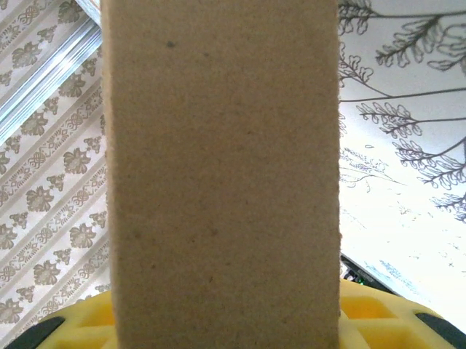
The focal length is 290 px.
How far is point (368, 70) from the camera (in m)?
0.066
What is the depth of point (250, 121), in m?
0.051
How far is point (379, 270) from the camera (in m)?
0.324
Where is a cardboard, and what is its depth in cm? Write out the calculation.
Position in the image: (220, 87)
Edge pixels: (109, 175), (338, 173)
Size in the image = √((338 - 109)² + (175 - 173)²) = 229 px
Actual size ≈ 4.1 cm
Depth = focal length · actual size / size in the image = 290 · 4.1 / 229 = 5.2 cm
